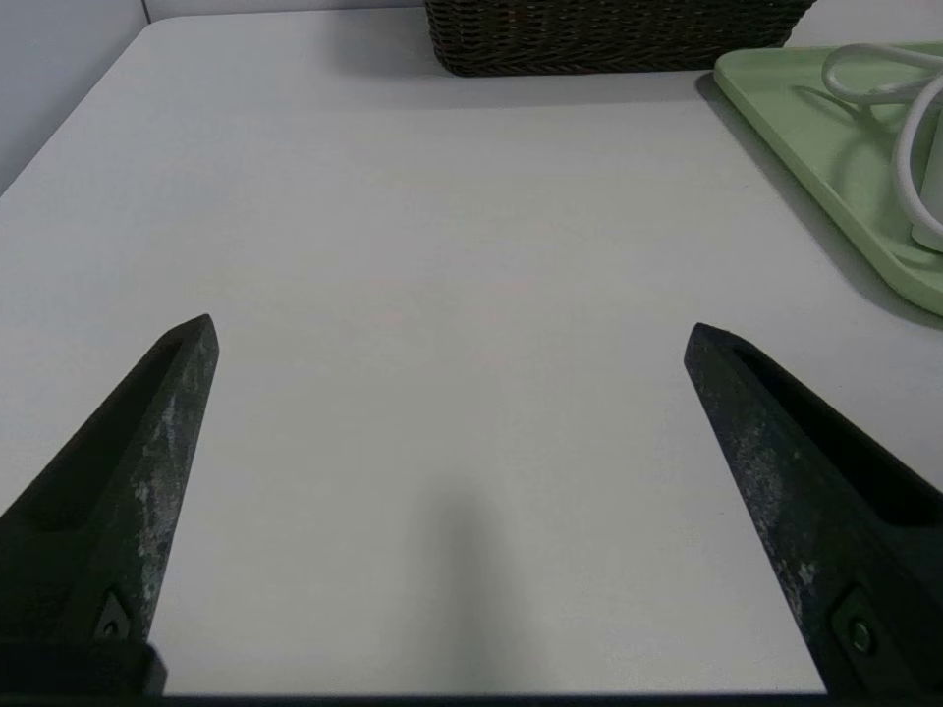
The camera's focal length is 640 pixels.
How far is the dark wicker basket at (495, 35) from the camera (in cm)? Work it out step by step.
Actual span ~ 23.4 cm
Opposite edges: (431, 37), (787, 37)
Span in pixels = 787 - 431 = 356 px
Depth = focal length * actual span / span in pixels = 640 * 23.4 / 356 = 42.1 cm
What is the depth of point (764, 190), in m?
0.32
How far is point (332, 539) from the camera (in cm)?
19.3
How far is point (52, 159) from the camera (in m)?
0.38
